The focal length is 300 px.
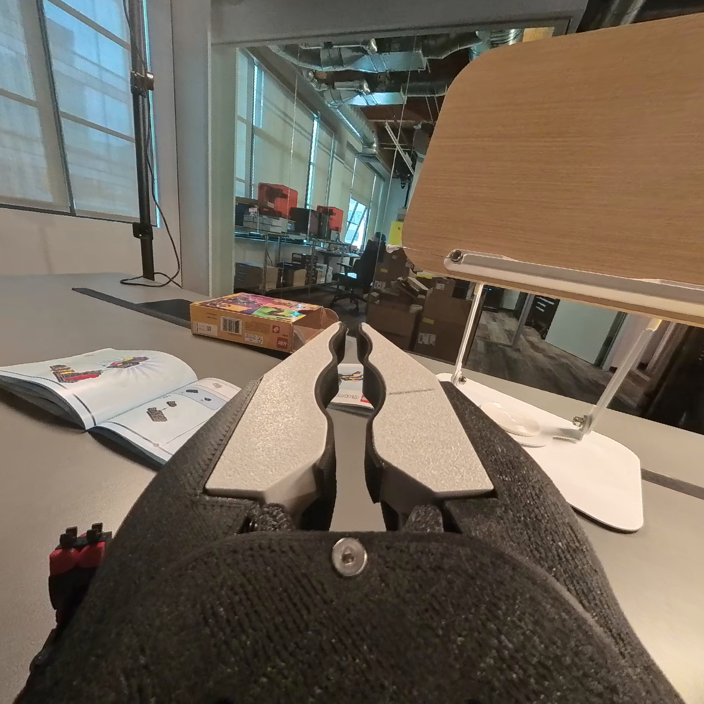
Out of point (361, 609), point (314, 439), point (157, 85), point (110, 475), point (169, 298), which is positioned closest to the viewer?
point (361, 609)

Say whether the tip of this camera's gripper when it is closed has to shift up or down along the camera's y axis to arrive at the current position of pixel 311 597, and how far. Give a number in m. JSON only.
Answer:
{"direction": "down", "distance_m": 0.051}

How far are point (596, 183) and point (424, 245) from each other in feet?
0.50

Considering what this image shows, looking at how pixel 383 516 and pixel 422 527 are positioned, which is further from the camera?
pixel 383 516

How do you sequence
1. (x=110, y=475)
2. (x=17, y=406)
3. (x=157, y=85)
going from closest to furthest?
(x=110, y=475) < (x=17, y=406) < (x=157, y=85)

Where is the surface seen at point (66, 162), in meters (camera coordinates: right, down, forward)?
(-2.208, -1.466, 2.282)

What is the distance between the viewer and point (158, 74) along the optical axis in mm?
2653

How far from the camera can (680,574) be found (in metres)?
0.19

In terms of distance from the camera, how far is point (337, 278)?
14.107ft

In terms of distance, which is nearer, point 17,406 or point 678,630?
point 678,630

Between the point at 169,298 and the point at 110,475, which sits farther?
the point at 169,298

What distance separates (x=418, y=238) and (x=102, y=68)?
357.6cm

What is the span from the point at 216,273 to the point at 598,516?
386.7 centimetres

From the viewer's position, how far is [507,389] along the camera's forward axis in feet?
1.41

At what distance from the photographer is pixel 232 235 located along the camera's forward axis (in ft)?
11.17

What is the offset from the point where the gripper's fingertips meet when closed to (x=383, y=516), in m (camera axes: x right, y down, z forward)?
(0.021, 0.121, 0.039)

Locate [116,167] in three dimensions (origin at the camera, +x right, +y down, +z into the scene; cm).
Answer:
(-206.6, -162.1, 259.4)

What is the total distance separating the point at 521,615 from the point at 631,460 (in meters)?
0.37

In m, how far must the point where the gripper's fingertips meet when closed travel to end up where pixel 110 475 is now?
0.18

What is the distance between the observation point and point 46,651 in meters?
0.10

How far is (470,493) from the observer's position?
64 mm

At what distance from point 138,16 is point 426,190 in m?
0.77

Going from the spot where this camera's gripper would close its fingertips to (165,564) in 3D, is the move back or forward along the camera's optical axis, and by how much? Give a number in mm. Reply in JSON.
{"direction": "back", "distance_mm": 100}

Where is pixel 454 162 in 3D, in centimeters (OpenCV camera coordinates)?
(11.0, -20.2, 31.6)

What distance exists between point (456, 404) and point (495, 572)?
0.145 feet

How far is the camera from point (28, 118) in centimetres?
204.7

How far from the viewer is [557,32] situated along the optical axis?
1.99 m
